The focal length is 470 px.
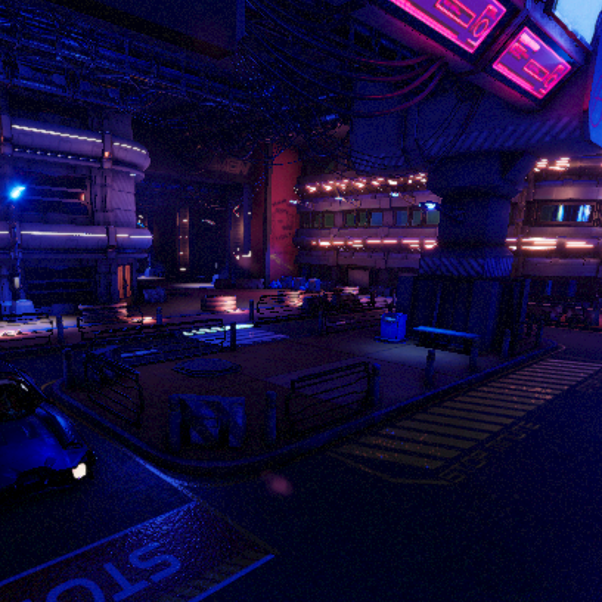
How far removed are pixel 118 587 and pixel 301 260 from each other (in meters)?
41.4

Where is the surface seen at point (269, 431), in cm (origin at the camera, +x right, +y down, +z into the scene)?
(-64, 259, 898)

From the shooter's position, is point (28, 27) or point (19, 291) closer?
point (28, 27)

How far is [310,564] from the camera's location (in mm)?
5815

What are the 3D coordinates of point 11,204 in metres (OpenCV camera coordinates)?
(-13.53, -4.41, 21.51)

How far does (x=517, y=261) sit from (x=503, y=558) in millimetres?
29992

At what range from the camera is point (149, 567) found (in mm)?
5514

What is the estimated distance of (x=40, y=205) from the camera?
2376 centimetres

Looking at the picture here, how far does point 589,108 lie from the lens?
641 inches

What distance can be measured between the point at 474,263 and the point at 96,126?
1988 cm

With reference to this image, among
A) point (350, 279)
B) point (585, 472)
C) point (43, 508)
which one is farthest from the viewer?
point (350, 279)

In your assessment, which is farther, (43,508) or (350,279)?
(350,279)

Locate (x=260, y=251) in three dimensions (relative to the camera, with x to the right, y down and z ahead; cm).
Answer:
(-391, -428, 4406)

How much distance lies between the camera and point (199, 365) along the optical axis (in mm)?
14636

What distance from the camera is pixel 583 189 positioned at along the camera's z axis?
3152 centimetres

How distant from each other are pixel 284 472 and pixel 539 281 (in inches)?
1170

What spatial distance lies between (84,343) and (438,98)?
1647 cm

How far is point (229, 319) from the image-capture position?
24916mm

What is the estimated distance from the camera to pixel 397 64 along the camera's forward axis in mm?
11276

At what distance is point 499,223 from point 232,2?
18.1m

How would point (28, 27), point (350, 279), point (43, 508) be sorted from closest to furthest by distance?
1. point (43, 508)
2. point (28, 27)
3. point (350, 279)

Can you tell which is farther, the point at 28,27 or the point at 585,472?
the point at 28,27

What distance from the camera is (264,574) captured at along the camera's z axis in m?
5.55
